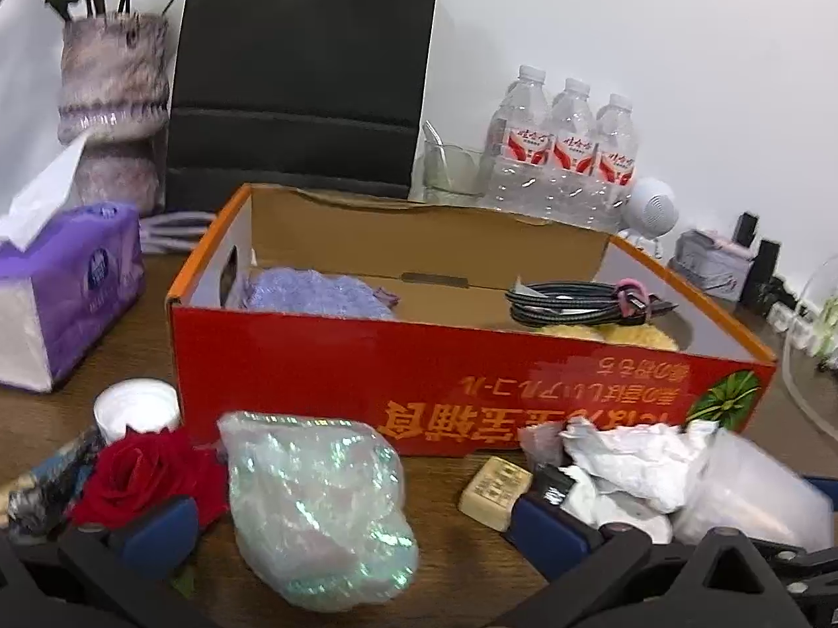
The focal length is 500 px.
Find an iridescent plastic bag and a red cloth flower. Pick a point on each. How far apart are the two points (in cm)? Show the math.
Iridescent plastic bag: pixel (315, 489), depth: about 12.5 cm
Red cloth flower: pixel (139, 471), depth: about 15.0 cm
Gap in the image plane: about 6.1 cm
Depth gap = 15.0 - 12.5 = 2.5 cm
Distance = sqrt(gap in the image plane^2 + depth gap^2) = sqrt(6.1^2 + 2.5^2) = 6.6 cm
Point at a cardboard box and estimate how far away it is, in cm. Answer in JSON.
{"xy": [448, 379], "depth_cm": 19.6}
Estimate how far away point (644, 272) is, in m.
0.348
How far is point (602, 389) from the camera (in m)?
0.206
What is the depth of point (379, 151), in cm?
45.2
